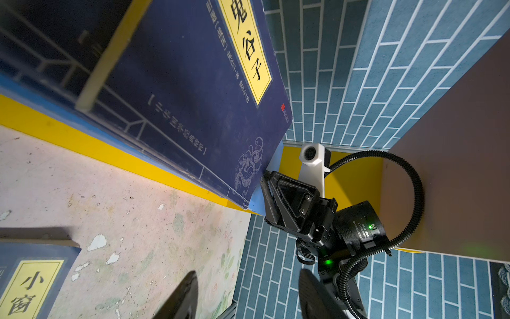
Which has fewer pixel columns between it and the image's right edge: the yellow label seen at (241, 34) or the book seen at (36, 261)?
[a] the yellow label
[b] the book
a
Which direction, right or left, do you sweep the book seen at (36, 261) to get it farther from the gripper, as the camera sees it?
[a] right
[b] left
b
